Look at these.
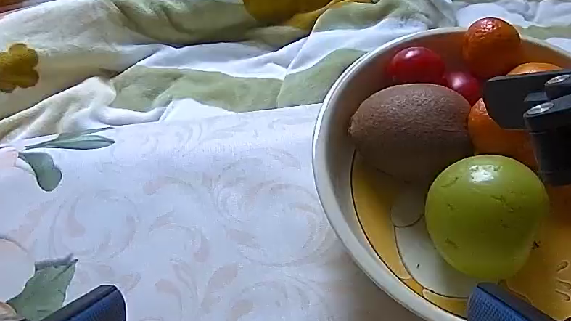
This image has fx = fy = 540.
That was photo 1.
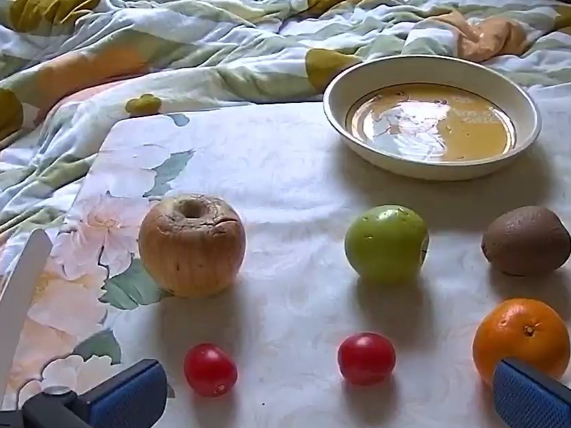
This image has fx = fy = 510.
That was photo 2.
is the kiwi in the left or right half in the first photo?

right

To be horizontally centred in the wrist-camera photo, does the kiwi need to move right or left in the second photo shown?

left

